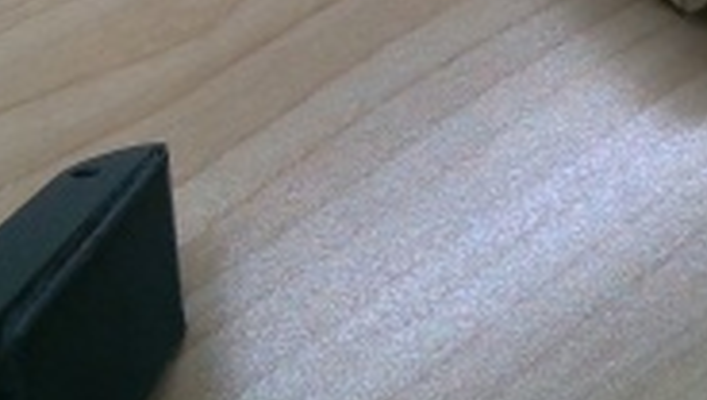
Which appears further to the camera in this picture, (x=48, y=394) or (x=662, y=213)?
(x=662, y=213)

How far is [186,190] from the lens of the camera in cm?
11.5

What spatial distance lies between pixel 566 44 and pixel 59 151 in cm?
7.4

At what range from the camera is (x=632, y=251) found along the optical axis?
106mm

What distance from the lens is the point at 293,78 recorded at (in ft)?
0.40

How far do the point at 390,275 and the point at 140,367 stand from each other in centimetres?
3.6

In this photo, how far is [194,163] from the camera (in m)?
0.12

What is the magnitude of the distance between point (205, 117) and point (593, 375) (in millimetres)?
63

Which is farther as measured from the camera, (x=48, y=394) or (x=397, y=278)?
(x=397, y=278)

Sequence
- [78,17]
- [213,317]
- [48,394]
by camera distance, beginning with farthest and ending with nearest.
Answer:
[78,17]
[213,317]
[48,394]

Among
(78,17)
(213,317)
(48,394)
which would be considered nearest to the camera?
(48,394)

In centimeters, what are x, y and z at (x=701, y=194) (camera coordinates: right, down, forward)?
(4.7, -0.1, 10.8)

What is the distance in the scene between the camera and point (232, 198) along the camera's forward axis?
0.375ft

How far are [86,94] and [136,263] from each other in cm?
4.9

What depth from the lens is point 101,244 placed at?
75mm

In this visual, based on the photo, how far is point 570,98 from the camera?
4.58 inches

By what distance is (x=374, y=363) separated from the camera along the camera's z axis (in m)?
0.10

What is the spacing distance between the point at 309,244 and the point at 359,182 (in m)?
0.01

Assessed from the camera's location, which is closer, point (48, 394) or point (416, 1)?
point (48, 394)

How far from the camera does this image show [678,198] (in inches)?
4.28

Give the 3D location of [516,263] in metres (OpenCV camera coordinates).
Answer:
(0.021, 0.008, 0.107)

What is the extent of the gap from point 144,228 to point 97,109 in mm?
44

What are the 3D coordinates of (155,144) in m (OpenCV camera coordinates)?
(-0.020, -0.006, 0.089)
